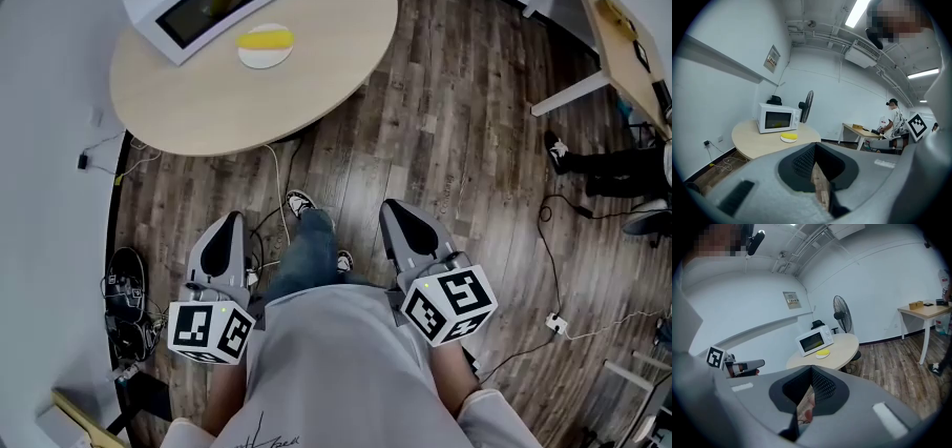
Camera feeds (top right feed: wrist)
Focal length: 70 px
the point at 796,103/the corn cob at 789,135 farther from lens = point at 796,103
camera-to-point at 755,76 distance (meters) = 1.0
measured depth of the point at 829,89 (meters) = 2.0
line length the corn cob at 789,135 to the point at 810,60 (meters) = 2.3
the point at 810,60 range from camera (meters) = 1.9
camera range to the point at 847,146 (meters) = 2.0
